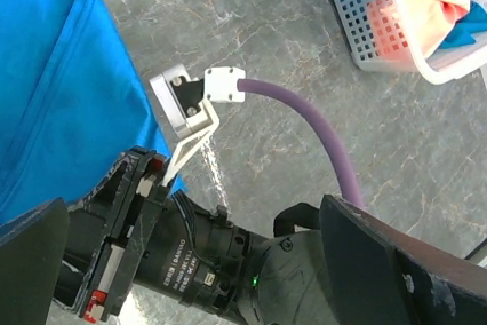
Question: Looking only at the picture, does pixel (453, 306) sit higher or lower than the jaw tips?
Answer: In the picture, pixel (453, 306) appears lower than the jaw tips.

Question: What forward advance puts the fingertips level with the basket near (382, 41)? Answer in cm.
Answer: About 33.1 cm.

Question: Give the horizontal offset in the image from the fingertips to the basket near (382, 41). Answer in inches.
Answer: Estimate: 8.2 in to the right.

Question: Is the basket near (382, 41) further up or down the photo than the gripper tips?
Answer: In the photo, the basket near (382, 41) appears further up.

